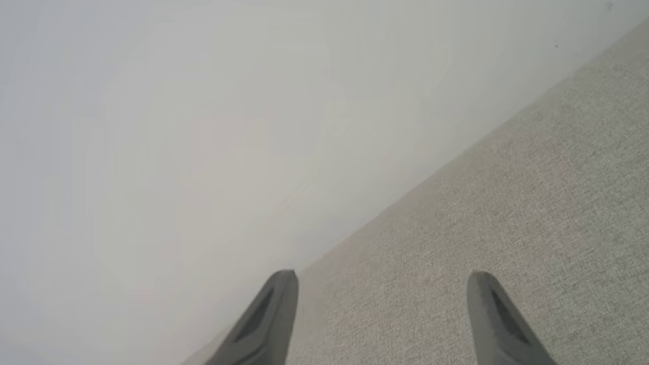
farther item, the surface at (604, 216) vs the surface at (345, 363) ... the surface at (345, 363)
depth to the surface at (219, 258) ... 70.6 centimetres
the surface at (45, 227) distance from lens ... 70.8 centimetres
farther one between the surface at (14, 340) and the surface at (69, 180) ... the surface at (14, 340)
